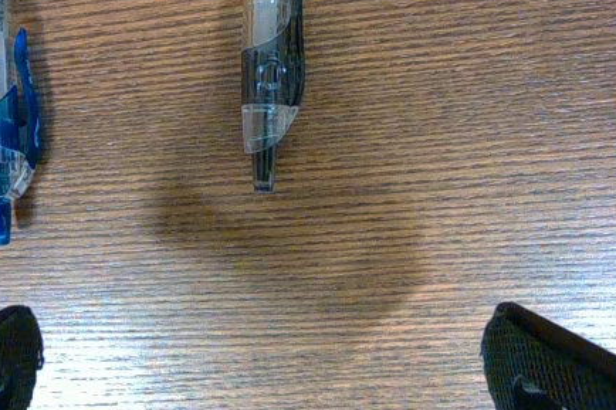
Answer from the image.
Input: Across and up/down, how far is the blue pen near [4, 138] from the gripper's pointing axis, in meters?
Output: 0.07 m left and 0.03 m up.
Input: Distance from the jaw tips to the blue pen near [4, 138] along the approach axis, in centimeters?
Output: Around 4 cm.
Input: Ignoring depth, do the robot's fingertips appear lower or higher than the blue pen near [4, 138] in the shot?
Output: Lower.
